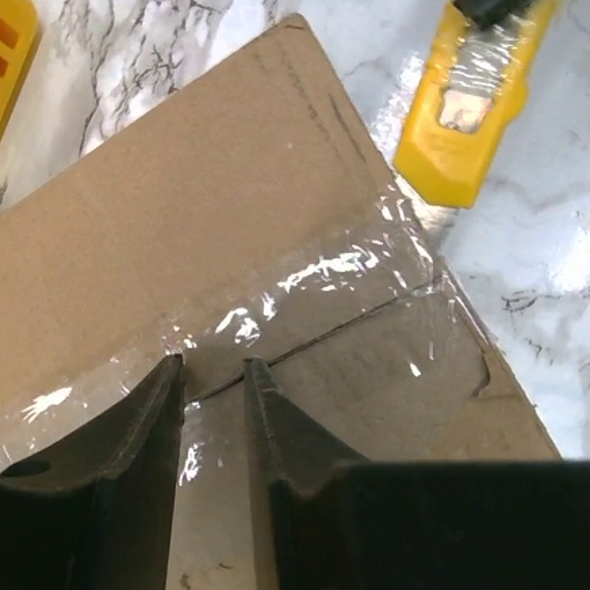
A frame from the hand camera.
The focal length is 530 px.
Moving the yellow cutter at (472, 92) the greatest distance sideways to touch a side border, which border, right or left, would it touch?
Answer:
left
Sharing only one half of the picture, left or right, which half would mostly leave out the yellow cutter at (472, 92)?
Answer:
left
